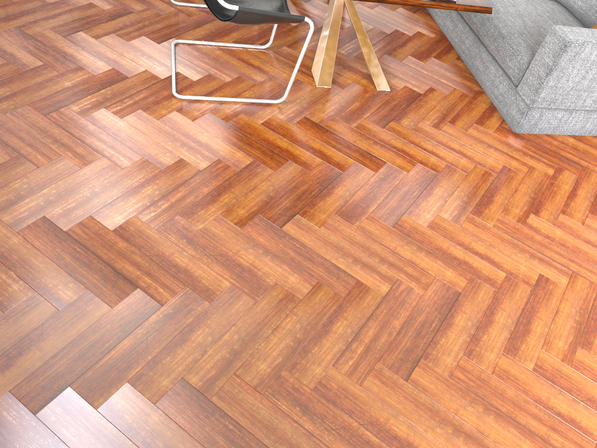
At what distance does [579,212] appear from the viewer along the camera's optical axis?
2.94m

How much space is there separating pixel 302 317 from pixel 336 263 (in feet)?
1.13

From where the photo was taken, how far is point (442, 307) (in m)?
2.30

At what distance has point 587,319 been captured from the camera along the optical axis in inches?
94.5

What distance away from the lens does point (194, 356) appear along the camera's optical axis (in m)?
1.94

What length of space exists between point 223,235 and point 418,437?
1.17 m

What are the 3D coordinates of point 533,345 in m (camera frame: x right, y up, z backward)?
(1.02, -0.48, -2.25)

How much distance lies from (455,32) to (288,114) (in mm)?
1822

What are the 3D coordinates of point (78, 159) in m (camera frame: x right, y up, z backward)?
(-1.07, 0.37, -2.53)

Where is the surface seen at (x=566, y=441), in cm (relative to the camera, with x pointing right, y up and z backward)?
(102, -78, -197)

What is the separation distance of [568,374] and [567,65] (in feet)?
6.10

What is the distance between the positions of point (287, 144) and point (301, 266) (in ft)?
2.84

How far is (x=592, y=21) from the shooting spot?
3764 mm

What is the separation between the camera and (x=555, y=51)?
3.01 meters

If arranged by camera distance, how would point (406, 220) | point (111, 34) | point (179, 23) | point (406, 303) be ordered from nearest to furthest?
point (406, 303) → point (406, 220) → point (111, 34) → point (179, 23)

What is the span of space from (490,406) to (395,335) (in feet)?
1.47

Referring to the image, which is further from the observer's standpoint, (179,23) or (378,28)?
(378,28)

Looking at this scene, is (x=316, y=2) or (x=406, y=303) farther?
(x=316, y=2)

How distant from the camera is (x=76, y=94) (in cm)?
287

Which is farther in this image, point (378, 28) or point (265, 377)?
point (378, 28)

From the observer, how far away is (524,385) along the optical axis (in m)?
2.10

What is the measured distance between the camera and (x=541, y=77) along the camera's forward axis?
3.12 m

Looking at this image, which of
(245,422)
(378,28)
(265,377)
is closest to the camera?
(245,422)
